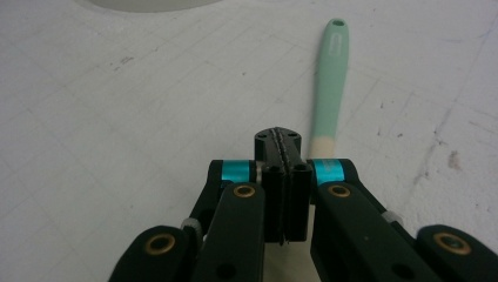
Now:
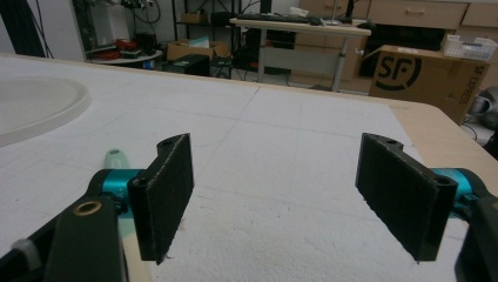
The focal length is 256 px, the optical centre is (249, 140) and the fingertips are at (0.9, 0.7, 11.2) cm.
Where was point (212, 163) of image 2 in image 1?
[478, 74]
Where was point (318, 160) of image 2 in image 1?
out of view
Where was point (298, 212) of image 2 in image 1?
out of view
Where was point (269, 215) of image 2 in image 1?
out of view
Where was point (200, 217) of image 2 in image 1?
[483, 159]
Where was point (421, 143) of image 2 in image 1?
out of view
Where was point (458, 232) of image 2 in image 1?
out of view
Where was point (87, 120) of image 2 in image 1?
out of view
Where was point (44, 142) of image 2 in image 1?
[246, 5]
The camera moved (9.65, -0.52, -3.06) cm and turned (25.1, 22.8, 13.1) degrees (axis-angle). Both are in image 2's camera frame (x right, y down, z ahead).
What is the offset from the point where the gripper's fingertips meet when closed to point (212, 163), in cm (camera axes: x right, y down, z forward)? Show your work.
In image 1: (478, 74)
Lens distortion: small
Without the rotation = (478, 74) rotated by (-25.1, -22.8, -13.1) degrees = (328, 162)
Disparity in x = 328 - 212 = 116 px
Pixels from centre = 328 - 249 = 79 px
Depth = (focal length · move right - pixels from centre · move ahead) / disparity = (256 · 9.65 - 79 · (-3.06)) / 116 = (2470.4 - (-241.74)) / 116 = 2712.14 / 116 = 23.4 cm
Right of the camera = (x - centre x) · depth / focal length = (212 - 249) · 23.4 / 256 = -3.4 cm
Down from the camera = (y - centre y) · depth / focal length = (163 - 140) · 23.4 / 256 = 2.1 cm
From the fingertips = (right, down, depth) - fingertips = (-3.4, 2.1, 23.4) - (0.9, 0.7, 11.2) = (-4.3, 1.4, 12.2) cm
Between the fingers? no
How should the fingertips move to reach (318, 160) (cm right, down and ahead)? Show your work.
In image 1: out of view, so can't triangulate
Estimated depth ≈ 24.6 cm
Right of the camera = (x - centre x) · depth / focal length = (318 - 249) · 24.6 / 256 = 6.6 cm
Down from the camera = (y - centre y) · depth / focal length = (160 - 140) · 24.6 / 256 = 1.9 cm
From the fingertips = (right, down, depth) - fingertips = (6.6, 1.9, 24.6) - (0.9, 0.7, 11.2) = (5.7, 1.2, 13.4) cm
Between the fingers? no
